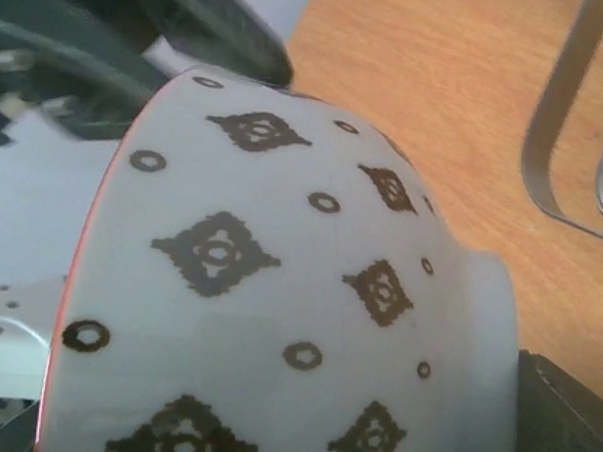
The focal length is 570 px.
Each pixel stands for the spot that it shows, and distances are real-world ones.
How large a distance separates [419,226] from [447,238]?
0.011 meters

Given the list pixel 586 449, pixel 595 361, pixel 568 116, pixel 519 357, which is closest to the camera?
pixel 586 449

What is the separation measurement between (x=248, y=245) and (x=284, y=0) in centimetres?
59.4

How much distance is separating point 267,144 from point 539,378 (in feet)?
0.169

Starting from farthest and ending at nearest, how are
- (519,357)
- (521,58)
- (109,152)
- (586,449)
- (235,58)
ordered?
(109,152)
(521,58)
(235,58)
(519,357)
(586,449)

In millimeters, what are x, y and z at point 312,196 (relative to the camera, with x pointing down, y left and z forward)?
(-4, -2, 79)

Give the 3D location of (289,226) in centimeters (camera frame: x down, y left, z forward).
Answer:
(0.0, 0.2, 7.5)

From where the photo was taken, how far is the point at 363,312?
7.5 cm

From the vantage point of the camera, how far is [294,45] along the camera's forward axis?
56.0 cm

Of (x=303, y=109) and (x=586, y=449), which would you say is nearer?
(x=586, y=449)

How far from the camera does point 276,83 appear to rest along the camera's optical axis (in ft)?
0.433

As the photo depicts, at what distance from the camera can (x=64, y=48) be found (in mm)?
124

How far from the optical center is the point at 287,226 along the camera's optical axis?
0.246ft

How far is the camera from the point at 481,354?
0.299ft

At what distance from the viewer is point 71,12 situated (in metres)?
0.124

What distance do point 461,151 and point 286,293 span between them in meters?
0.292

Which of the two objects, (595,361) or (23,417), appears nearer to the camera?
(23,417)

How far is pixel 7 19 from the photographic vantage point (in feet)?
0.407

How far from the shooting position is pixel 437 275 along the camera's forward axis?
89 millimetres

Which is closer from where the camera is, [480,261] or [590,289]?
[480,261]

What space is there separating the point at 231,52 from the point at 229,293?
0.260 feet

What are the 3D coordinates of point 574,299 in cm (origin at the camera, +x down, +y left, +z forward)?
(3.3, -12.6, 26.1)
